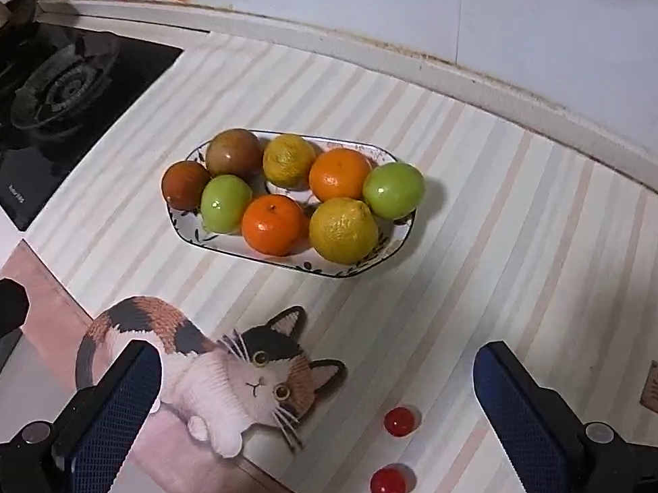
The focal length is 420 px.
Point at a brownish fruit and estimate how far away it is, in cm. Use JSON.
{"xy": [185, 181], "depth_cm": 42.4}
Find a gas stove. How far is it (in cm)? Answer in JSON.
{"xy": [50, 99], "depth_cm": 63.5}
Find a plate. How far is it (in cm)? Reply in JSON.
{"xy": [185, 220], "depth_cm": 45.3}
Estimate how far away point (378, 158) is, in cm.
44.4
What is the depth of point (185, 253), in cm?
45.7
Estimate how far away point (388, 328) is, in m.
0.38
